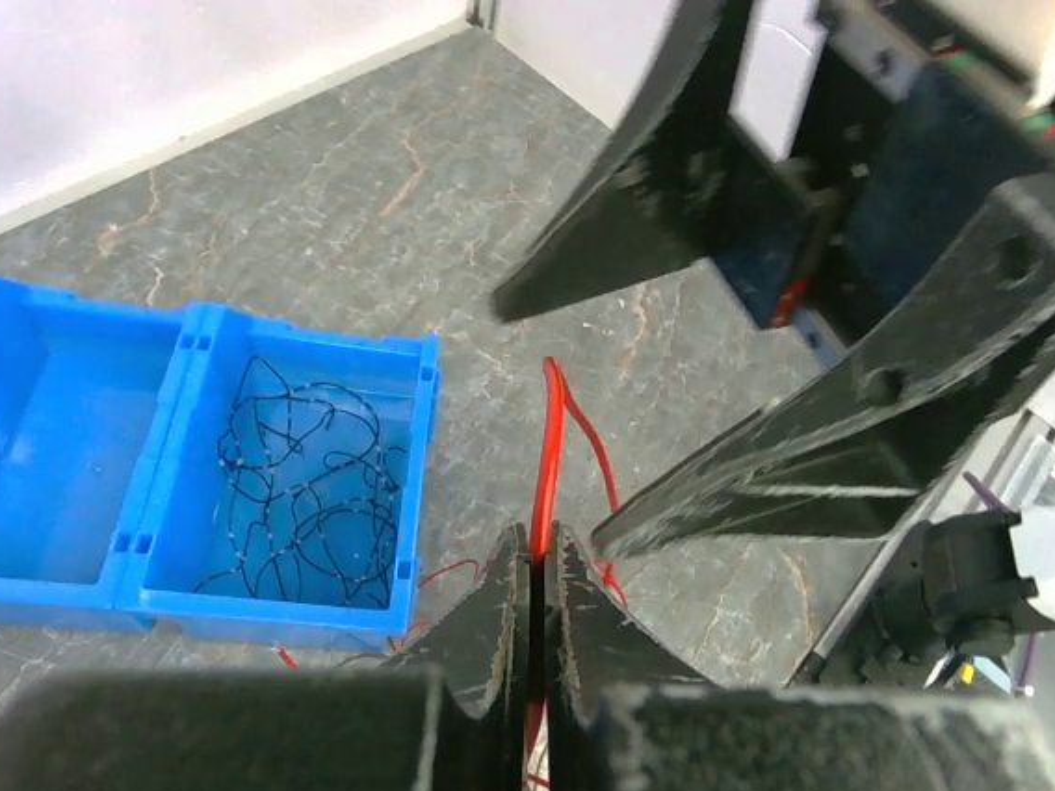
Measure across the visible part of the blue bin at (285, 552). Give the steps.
True span ≈ 15.0 cm
Edge pixels: (159, 465), (420, 501)
Span in the image = √((420 - 159)² + (501 - 465)²) = 263 px
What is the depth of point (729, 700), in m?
0.033
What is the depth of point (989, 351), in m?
0.130
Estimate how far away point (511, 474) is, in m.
0.584
